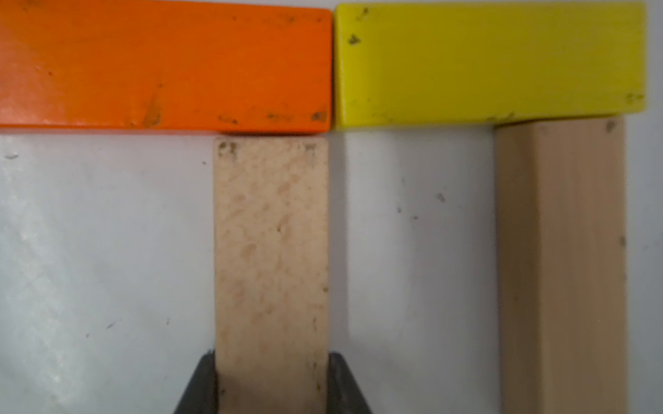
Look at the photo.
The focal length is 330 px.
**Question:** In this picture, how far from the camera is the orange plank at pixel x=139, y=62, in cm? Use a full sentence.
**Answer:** Along the camera's viewing axis, the orange plank at pixel x=139, y=62 is 7.0 centimeters out.

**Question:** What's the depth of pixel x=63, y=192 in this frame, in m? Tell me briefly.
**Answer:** The range from the camera to pixel x=63, y=192 is 0.077 meters.

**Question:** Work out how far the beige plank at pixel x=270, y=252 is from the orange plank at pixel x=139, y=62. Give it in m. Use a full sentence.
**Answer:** From the beige plank at pixel x=270, y=252 to the orange plank at pixel x=139, y=62 it is 0.053 meters.

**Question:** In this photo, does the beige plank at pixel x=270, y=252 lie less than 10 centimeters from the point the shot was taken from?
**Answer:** Yes

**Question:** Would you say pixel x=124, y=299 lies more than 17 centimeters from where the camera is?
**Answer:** No

